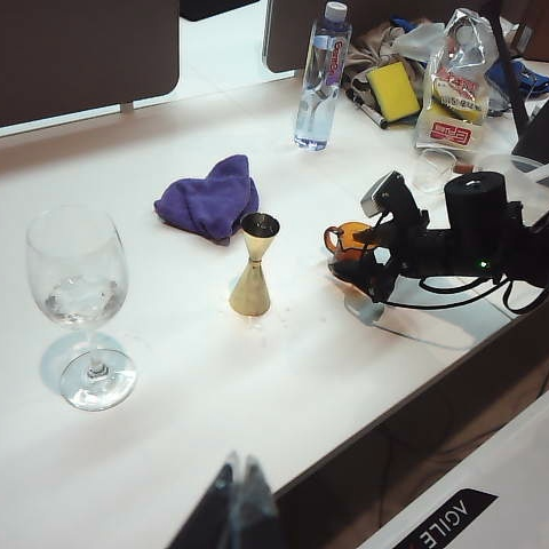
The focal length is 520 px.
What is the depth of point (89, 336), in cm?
56.8
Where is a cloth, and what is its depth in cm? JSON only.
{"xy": [207, 206], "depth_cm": 72.6}
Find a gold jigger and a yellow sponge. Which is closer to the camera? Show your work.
Gold jigger: pixel (248, 300), depth ≈ 62.9 cm
Yellow sponge: pixel (398, 103), depth ≈ 102.3 cm
Comparison: 62.9 < 102.3
Closer: gold jigger
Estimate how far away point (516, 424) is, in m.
0.588
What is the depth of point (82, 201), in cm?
75.1
